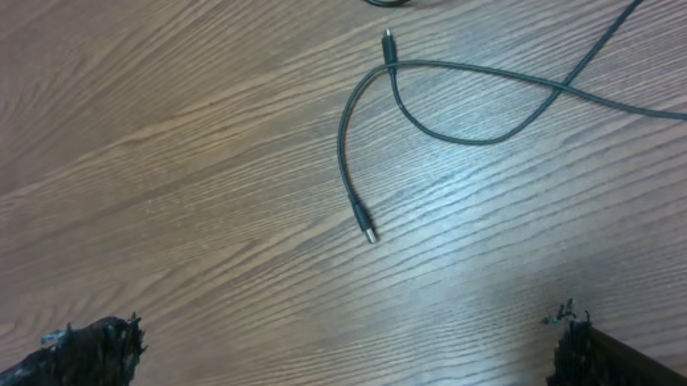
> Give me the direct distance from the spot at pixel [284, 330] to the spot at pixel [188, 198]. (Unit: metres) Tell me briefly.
~0.175 meters
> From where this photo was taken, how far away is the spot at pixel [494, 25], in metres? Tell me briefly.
Approximately 0.369 meters.
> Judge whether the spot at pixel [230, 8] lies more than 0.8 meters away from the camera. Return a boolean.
False
